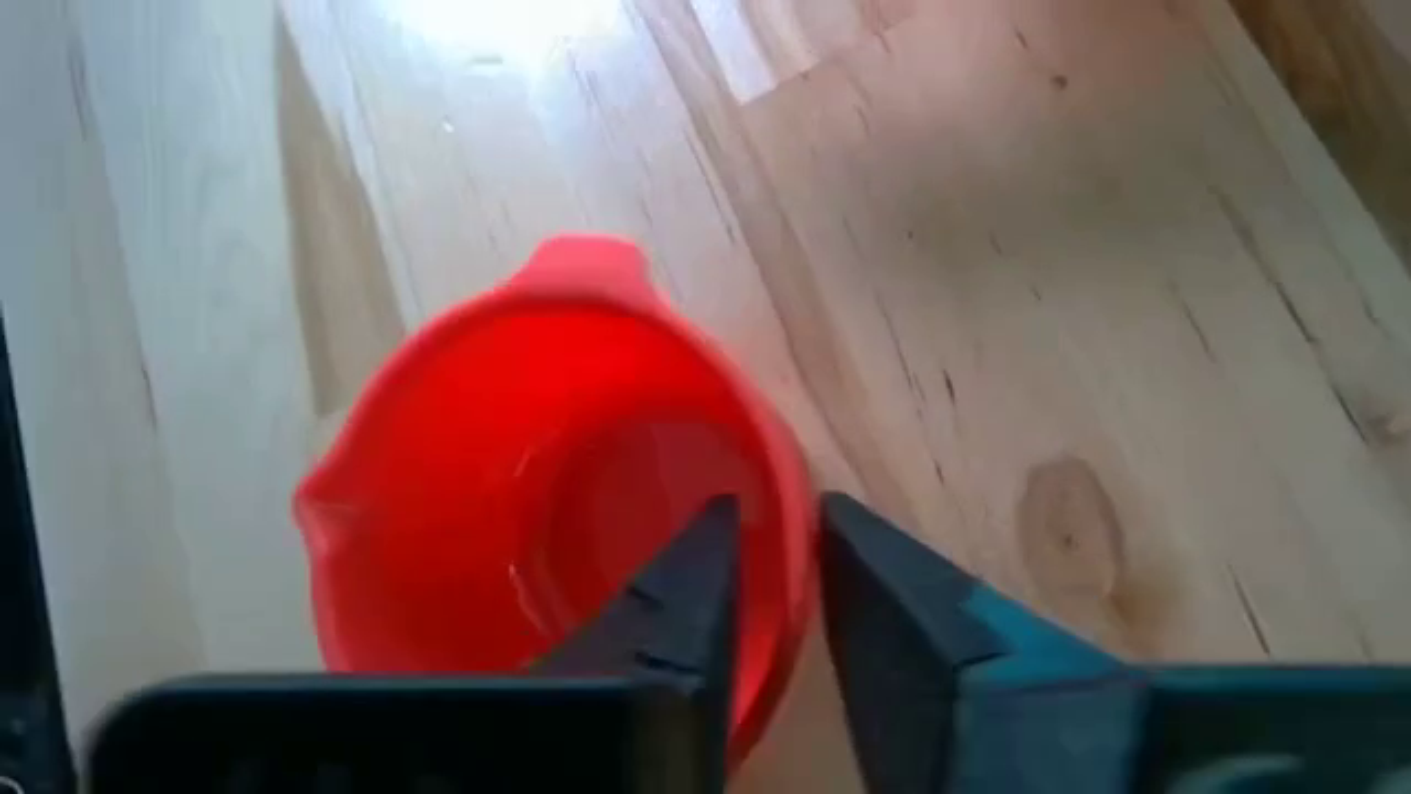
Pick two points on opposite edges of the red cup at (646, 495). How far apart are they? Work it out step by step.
Physical size ≈ 7.3 cm
Opposite edges: (347, 423), (812, 536)
Size in pixels = √((812 − 347)² + (536 − 423)²) = 479 px
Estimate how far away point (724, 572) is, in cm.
7.7
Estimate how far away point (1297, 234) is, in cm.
12.2
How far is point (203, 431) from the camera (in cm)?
18.8
